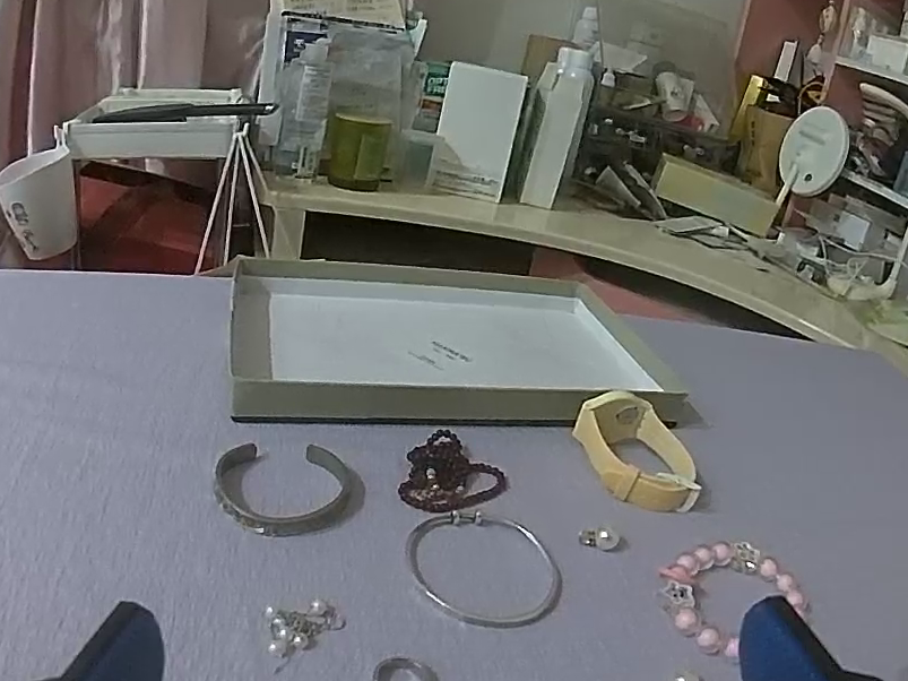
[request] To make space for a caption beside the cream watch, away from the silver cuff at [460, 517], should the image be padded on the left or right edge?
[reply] right
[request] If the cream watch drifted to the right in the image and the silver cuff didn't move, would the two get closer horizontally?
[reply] no
